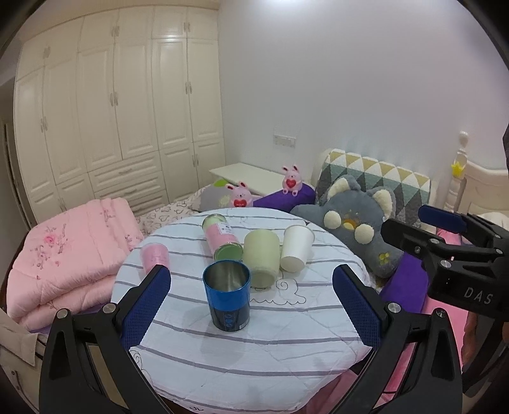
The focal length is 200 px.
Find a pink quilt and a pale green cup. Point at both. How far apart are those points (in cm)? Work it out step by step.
Pink quilt: pixel (85, 233), depth: about 80.1 cm
Pale green cup: pixel (262, 253), depth: about 36.0 cm
Difference in the image plane: about 93.9 cm
Depth difference = 80.1 - 36.0 = 44.1 cm
Total distance = sqrt(difference in the image plane^2 + depth difference^2) = sqrt(93.9^2 + 44.1^2) = 103.7 cm
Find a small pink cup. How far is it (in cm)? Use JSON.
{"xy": [154, 253], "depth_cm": 37.1}
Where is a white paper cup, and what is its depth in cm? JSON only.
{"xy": [299, 238], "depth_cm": 40.0}
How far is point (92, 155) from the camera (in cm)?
136.1
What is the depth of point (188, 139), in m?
1.968
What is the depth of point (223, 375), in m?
0.202
